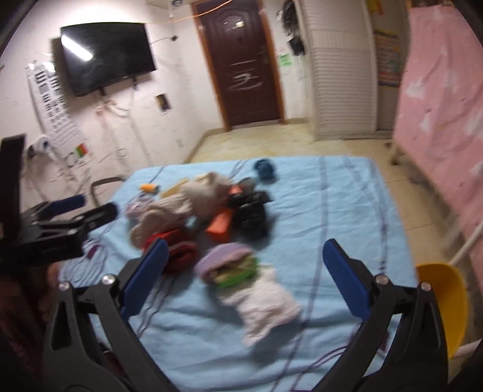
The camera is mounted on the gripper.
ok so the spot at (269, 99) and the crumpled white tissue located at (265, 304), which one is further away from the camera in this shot The spot at (269, 99).
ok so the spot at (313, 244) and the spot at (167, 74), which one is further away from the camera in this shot The spot at (167, 74).
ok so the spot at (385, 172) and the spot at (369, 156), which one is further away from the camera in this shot The spot at (369, 156).
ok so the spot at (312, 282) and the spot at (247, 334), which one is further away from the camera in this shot The spot at (312, 282).
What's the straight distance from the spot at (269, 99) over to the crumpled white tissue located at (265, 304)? 2553mm.
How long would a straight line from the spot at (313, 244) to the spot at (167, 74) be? 2158mm.
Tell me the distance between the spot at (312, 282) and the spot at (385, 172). 1640mm.
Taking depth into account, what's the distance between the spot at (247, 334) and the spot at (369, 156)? 1904mm.
